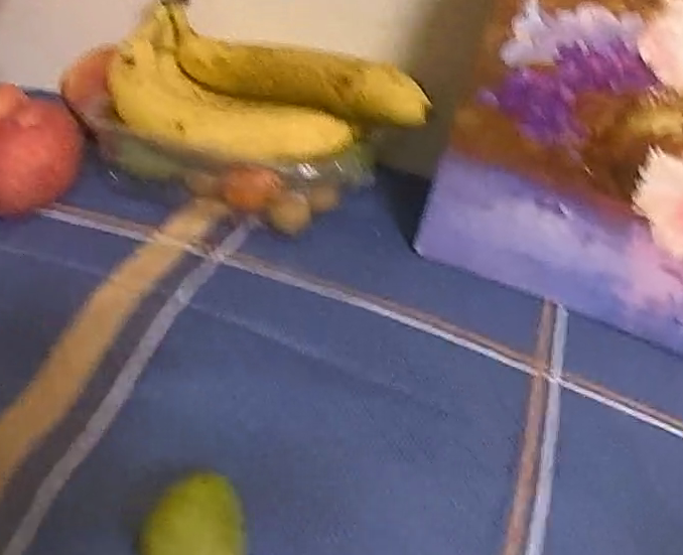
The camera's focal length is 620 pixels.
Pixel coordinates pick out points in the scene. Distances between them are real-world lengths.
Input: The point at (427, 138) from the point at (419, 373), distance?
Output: 8.4 in.
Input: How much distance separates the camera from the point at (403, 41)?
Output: 16.2 in.
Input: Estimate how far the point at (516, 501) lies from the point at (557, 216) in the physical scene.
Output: 6.9 in.
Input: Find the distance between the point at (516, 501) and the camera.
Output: 10.0 in.
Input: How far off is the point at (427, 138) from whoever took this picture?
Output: 17.9 in.
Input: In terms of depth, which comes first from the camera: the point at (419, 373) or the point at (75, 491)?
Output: The point at (75, 491).
